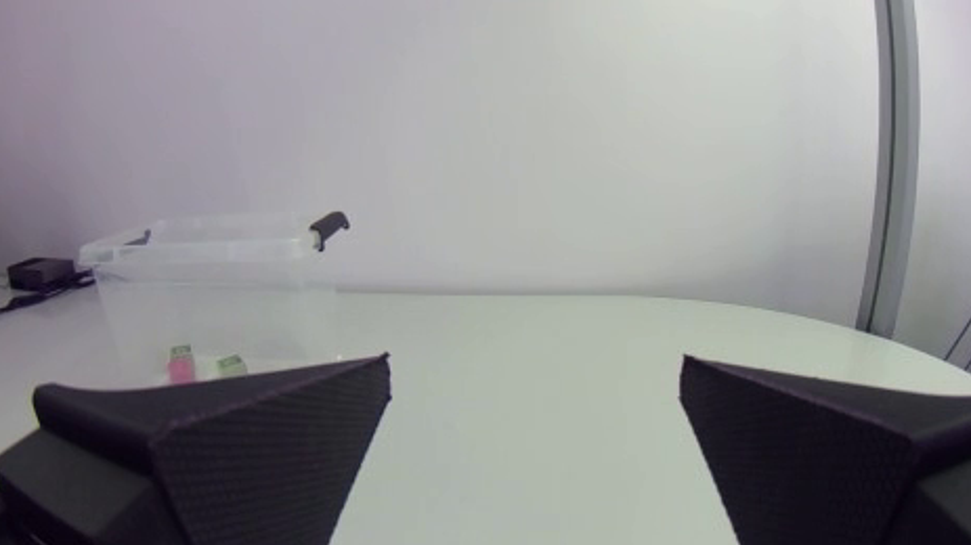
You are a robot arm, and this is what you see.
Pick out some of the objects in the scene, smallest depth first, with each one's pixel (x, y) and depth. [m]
clear plastic bin: [229, 286], 0.376 m
pink and green object: [181, 363], 0.387 m

